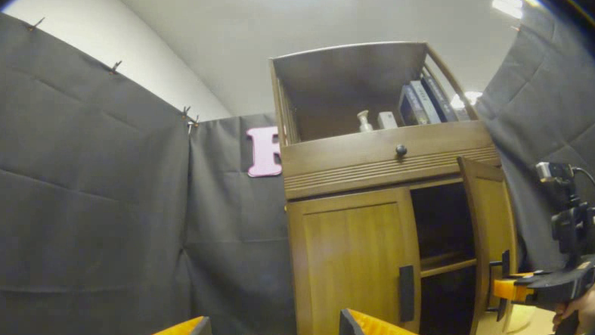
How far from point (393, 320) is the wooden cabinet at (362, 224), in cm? ~21.1 centimeters
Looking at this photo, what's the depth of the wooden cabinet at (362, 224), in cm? ~37.8 centimeters
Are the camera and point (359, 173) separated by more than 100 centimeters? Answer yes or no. no
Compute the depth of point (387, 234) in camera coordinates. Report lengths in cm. ~37.5 centimeters
